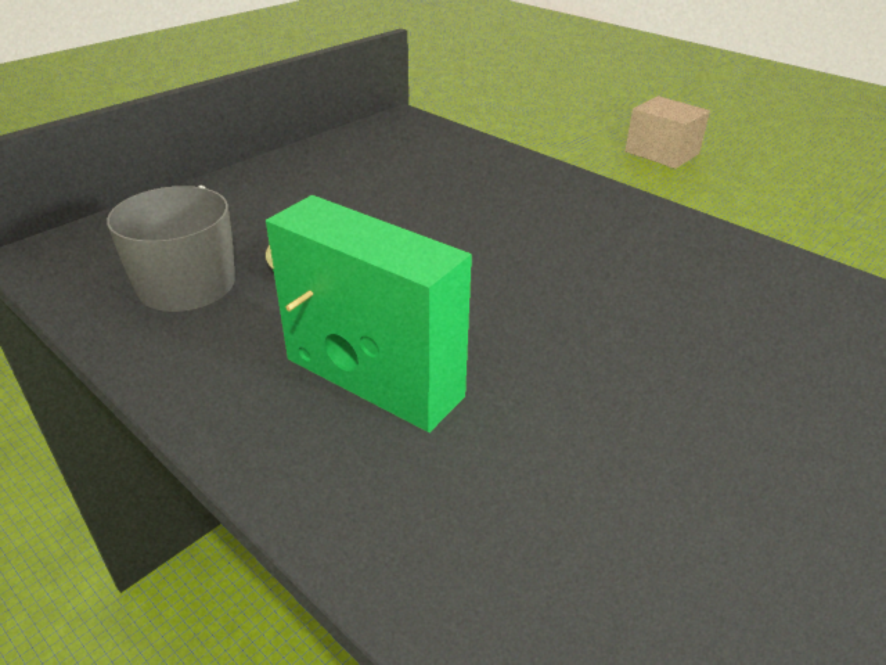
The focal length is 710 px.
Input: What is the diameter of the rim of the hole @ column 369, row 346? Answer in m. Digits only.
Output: 0.026
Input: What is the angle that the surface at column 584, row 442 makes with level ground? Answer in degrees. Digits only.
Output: 0
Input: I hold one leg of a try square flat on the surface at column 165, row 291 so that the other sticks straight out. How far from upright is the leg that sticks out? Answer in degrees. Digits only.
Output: 84
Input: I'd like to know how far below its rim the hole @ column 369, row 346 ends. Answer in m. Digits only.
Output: 0.005
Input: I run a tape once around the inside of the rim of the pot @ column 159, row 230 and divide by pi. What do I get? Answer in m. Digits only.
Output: 0.142
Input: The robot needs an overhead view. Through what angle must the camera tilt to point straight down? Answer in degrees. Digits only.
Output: 52
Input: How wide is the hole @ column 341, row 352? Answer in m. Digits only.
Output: 0.048
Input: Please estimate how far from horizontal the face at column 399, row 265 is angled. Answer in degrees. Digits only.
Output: 1
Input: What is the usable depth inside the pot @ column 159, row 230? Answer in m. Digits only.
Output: 0.107
